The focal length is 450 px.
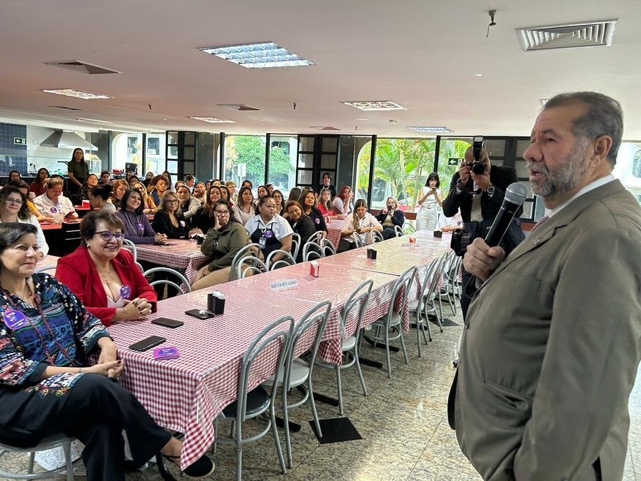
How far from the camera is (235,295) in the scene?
3051mm

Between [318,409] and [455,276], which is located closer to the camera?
[318,409]

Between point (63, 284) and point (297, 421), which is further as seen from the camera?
point (297, 421)

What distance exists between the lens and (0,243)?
6.50 ft

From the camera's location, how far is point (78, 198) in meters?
9.60

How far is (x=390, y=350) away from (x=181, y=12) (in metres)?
3.33

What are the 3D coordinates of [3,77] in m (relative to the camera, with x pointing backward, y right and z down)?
(-6.54, -4.62, -2.38)

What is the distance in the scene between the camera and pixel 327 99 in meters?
6.90

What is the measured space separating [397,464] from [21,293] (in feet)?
6.93

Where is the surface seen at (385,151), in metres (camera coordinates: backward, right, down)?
(-13.21, 1.91, -2.63)

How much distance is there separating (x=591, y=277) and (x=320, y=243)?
5.38 m

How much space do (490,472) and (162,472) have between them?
1691 mm

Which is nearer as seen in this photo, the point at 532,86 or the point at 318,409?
the point at 318,409

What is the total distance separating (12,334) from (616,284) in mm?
2168

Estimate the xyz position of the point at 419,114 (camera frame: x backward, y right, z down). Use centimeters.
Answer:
(-796, 176, -224)

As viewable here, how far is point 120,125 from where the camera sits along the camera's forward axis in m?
15.3

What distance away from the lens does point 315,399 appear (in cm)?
323

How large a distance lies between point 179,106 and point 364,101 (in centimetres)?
398

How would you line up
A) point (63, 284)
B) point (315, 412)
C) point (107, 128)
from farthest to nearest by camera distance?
point (107, 128) → point (315, 412) → point (63, 284)

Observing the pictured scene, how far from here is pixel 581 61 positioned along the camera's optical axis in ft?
12.8

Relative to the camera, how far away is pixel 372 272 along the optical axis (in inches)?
163

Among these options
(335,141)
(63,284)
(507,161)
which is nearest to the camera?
(63,284)

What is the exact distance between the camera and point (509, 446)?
1.10 metres
